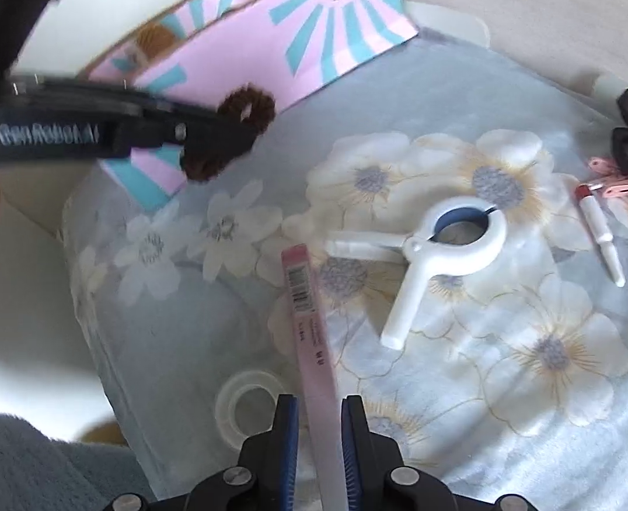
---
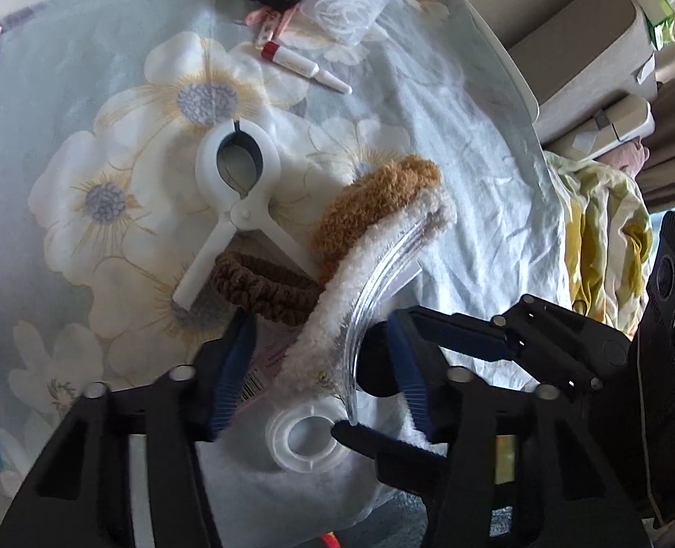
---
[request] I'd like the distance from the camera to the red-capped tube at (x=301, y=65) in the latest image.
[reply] 6.7 inches
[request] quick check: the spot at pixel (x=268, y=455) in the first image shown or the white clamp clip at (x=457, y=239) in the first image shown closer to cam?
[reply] The spot at pixel (x=268, y=455) in the first image shown
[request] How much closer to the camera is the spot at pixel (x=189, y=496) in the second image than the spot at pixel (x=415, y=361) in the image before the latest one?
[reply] 3.9 inches
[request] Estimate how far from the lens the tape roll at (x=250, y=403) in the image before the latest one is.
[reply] 6.0 inches
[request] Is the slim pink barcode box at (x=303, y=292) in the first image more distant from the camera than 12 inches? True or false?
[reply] False
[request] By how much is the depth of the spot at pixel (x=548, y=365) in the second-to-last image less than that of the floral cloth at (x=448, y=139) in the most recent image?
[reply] 4.0 inches
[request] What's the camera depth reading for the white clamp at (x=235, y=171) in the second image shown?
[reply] 5.9 inches
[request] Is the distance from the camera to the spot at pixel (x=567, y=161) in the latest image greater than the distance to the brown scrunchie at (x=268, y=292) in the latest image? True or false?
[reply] True
